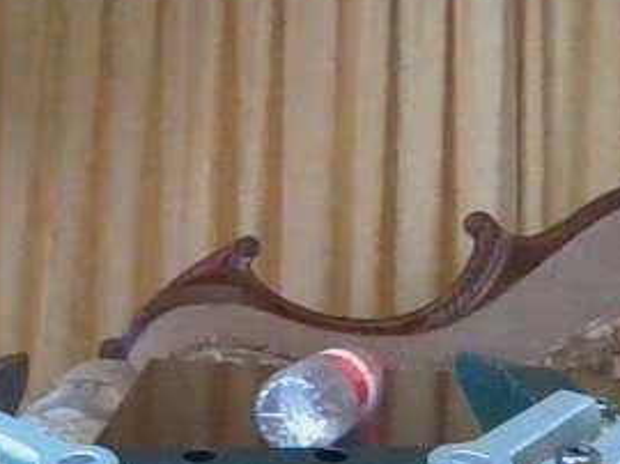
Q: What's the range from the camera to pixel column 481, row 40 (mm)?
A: 2684
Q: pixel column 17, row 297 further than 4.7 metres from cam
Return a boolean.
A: False
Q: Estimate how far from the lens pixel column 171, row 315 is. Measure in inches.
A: 83.7
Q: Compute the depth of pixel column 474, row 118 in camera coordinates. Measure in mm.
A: 2689
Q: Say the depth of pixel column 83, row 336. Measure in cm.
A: 268.0
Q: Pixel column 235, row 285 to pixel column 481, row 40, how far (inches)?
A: 43.3
